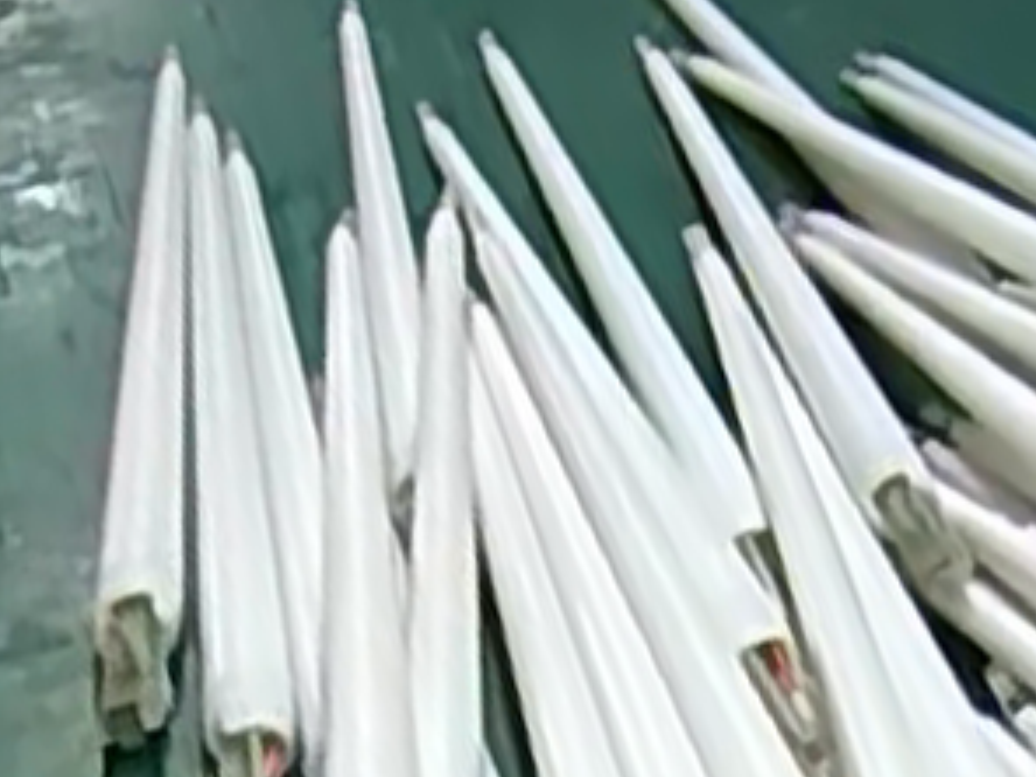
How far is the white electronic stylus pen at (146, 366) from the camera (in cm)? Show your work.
Opposite edges: (164, 58), (159, 735)
Actual span across the view ≈ 11.1 cm
Span in the image = √((164 − 159)² + (735 − 58)²) = 677 px
Focal length ≈ 2430 px
Depth = focal length × actual span / span in the image = 2430 × 11.1 / 677 = 39.8 cm
